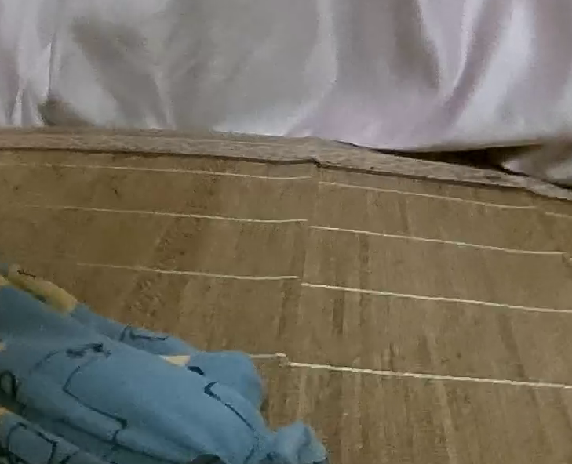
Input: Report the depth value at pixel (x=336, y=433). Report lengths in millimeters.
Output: 207 mm.
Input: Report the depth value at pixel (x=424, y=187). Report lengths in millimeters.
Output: 422 mm.
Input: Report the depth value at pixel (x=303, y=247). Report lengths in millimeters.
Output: 333 mm.
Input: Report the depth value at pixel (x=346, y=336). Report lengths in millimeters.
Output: 261 mm.
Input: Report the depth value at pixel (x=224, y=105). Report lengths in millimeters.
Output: 487 mm.
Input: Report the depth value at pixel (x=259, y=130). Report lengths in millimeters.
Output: 498 mm.
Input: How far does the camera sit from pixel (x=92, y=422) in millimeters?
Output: 160 mm, roughly.
